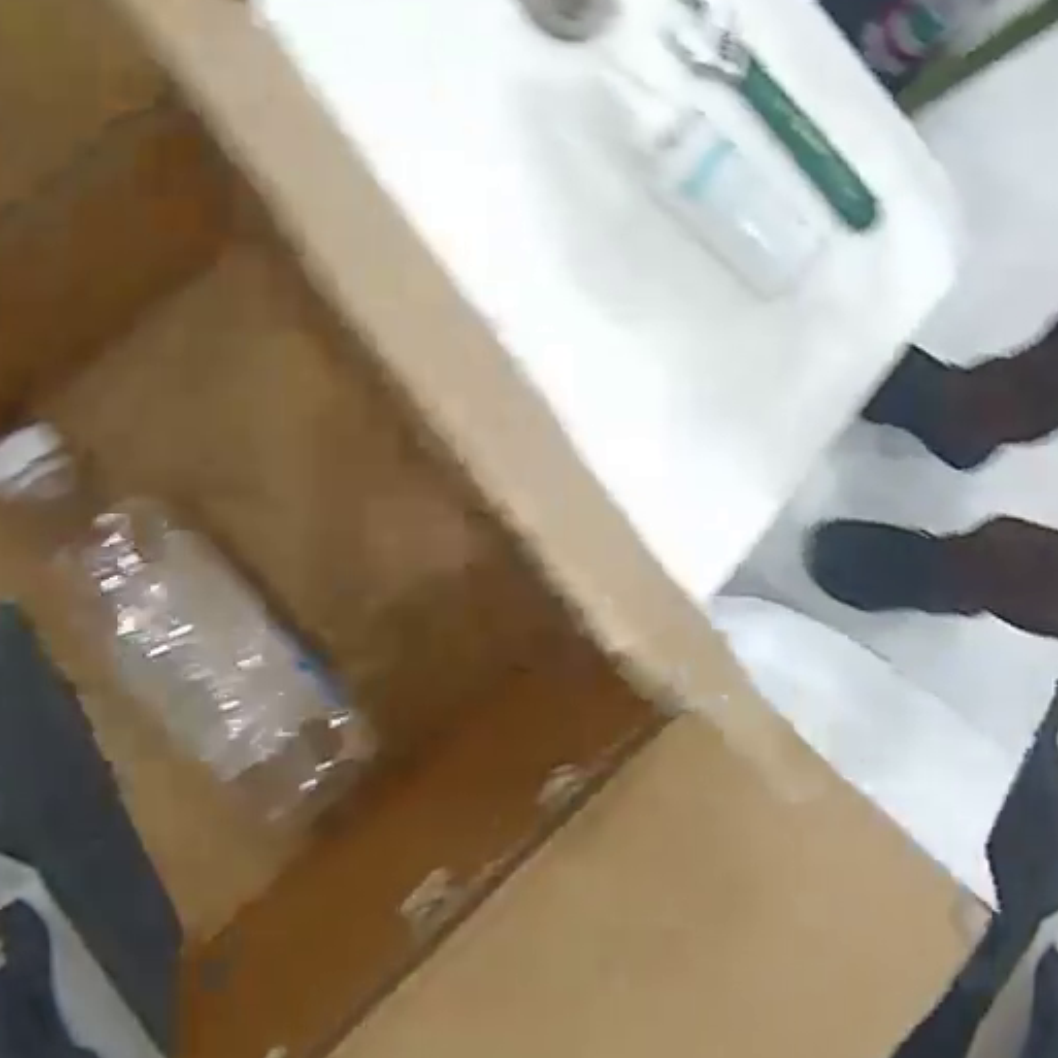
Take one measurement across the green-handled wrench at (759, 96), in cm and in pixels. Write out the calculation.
True size ≈ 15.1 cm
Opposite edges: (671, 8), (878, 215)
Size in the image = sqrt((878 - 671)^2 + (215 - 8)^2) = 293 px
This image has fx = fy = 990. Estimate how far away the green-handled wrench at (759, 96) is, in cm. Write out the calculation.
Depth = focal length * true size / size in the image = 990 * 15.1 / 293 = 51.0 cm
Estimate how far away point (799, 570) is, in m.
1.24
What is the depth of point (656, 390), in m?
0.50
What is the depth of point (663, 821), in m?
0.29
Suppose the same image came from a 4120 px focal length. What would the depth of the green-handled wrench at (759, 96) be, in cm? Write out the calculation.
Depth = focal length * true size / size in the image = 4120 * 15.1 / 293 = 212.3 cm
